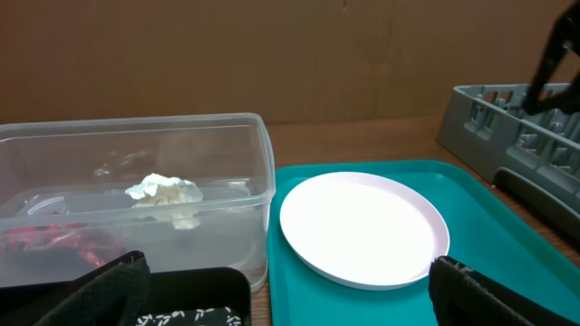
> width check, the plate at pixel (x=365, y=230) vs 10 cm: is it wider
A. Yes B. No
A. Yes
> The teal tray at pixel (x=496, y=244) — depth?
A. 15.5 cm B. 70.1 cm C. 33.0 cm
C. 33.0 cm
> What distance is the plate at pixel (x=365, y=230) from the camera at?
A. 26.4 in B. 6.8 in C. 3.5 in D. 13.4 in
D. 13.4 in
